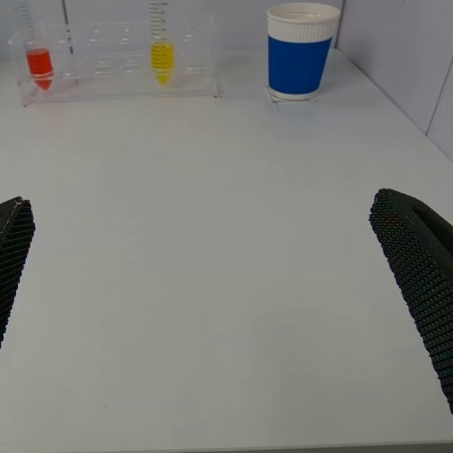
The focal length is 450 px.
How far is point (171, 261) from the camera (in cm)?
31.3
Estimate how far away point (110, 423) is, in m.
0.22
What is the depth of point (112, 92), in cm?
54.6
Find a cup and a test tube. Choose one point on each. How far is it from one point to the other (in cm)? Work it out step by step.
Cup: pixel (303, 23), depth ≈ 45.7 cm
Test tube: pixel (166, 60), depth ≈ 51.9 cm
Difference in the image plane ≈ 14.2 cm
Depth difference = 51.9 − 45.7 = 6.2 cm
Distance = √(difference in the image plane² + depth difference²) = √(14.2² + 6.2²) = 15.5 cm
